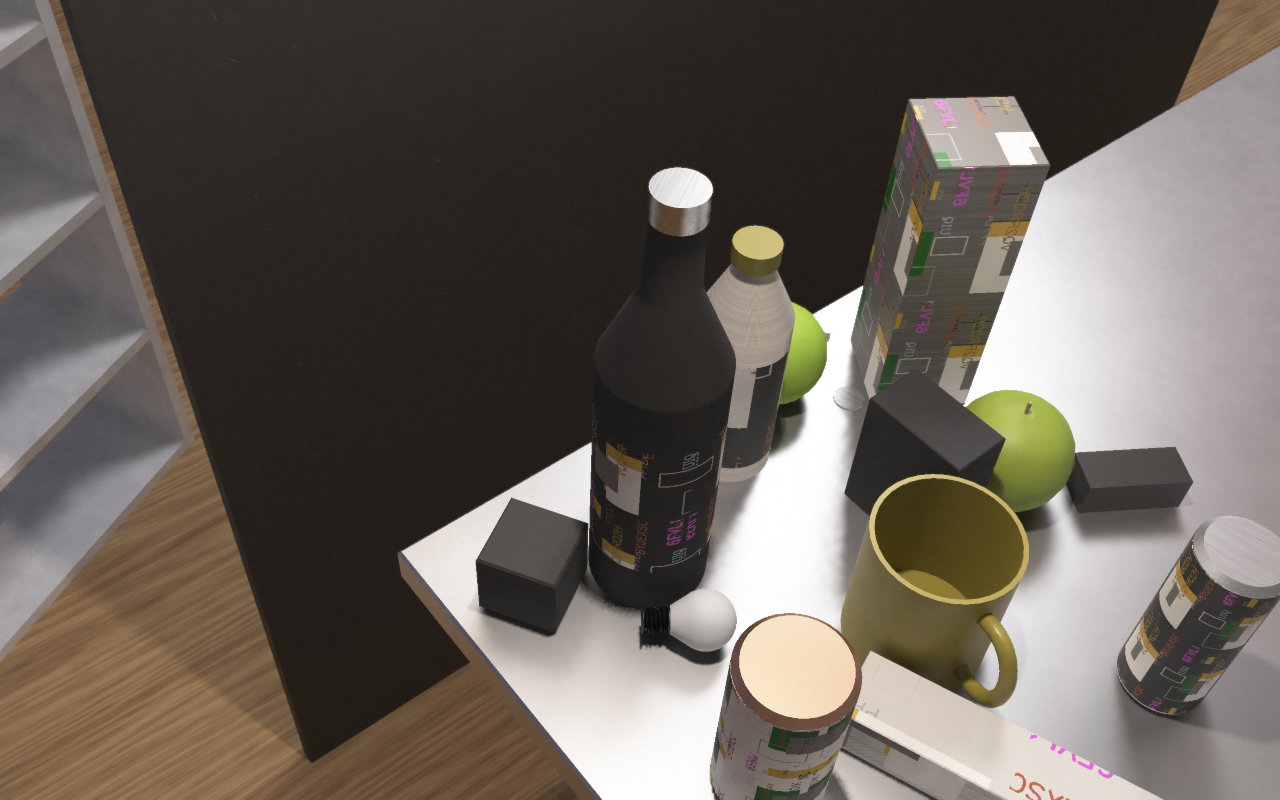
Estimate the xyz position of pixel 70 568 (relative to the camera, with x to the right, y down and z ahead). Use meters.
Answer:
(-0.787, 0.233, 1.743)

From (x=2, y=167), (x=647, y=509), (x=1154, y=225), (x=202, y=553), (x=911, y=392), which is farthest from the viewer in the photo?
(x=202, y=553)

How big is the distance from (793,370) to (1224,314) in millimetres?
383

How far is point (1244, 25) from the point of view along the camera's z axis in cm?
288.8

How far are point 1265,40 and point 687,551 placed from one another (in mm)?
2669

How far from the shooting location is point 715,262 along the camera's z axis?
4.849 ft

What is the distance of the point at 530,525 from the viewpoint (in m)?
0.763

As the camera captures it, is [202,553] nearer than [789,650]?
No

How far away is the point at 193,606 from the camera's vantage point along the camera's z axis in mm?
1733

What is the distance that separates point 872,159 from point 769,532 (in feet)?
2.799

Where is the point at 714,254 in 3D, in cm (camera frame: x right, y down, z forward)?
(8.7, -16.9, 146.6)

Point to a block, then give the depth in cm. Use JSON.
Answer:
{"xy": [532, 564], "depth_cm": 74.4}

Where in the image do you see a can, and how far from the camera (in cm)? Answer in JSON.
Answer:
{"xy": [784, 710], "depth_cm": 61.0}

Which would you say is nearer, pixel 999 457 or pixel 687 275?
pixel 687 275

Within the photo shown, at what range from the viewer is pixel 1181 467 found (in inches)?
33.47

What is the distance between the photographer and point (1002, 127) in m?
0.778

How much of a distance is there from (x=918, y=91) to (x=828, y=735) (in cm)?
109.2

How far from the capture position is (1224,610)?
2.202 ft

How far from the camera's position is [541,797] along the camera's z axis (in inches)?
61.93
